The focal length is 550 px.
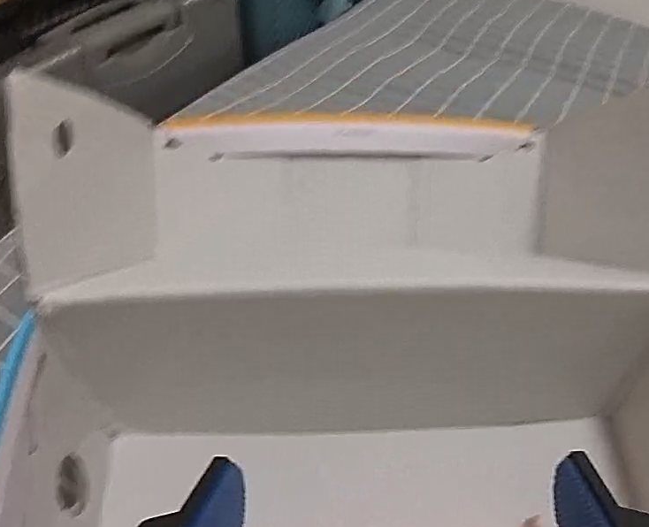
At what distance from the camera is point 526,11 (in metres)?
0.958

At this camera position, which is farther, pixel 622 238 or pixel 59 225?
pixel 622 238

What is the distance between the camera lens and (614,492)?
273mm

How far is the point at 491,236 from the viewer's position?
0.463m

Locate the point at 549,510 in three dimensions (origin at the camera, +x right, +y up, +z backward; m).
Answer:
(0.127, -0.141, -0.269)

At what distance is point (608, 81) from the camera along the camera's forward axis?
791mm

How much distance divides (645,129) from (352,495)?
0.284 meters

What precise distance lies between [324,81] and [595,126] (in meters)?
0.495

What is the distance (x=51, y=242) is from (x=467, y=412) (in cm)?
25.4

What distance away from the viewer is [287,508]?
281mm

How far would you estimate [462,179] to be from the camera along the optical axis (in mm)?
461

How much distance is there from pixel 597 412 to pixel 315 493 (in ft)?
0.612

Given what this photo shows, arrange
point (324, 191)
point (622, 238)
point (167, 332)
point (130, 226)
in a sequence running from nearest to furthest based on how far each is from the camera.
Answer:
1. point (167, 332)
2. point (622, 238)
3. point (130, 226)
4. point (324, 191)

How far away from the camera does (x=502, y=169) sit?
46.0 centimetres

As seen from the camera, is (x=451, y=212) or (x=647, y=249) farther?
(x=451, y=212)

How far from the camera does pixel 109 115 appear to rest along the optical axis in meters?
0.353

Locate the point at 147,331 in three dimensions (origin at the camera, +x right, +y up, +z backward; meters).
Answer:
(-0.087, -0.031, -0.255)
